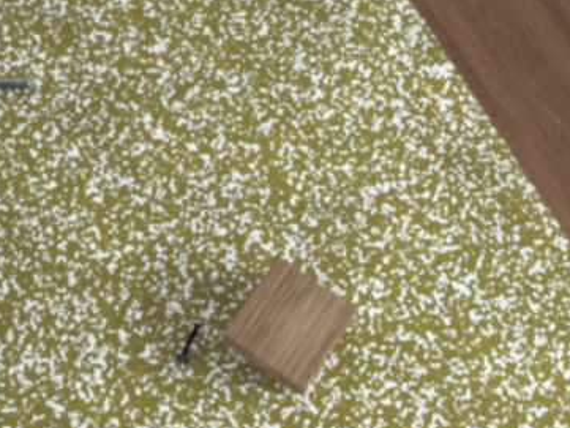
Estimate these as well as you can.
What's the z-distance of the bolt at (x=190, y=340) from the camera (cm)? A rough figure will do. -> Around 30 cm
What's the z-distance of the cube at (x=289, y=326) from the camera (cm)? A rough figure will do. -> Around 26 cm
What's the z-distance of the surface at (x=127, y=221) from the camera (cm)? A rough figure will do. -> Around 33 cm
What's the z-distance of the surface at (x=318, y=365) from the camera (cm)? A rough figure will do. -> Around 26 cm
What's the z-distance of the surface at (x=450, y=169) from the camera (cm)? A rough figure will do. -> Around 35 cm
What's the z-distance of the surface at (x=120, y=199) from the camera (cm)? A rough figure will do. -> Around 33 cm
